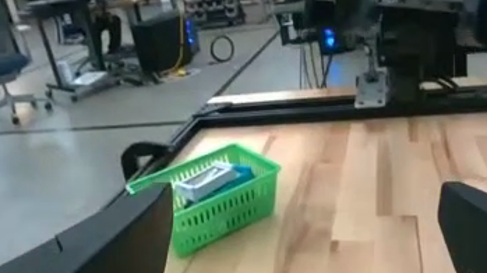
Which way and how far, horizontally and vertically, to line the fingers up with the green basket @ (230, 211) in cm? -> left 5 centimeters and down 21 centimeters
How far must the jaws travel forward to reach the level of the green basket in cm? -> 33 centimeters
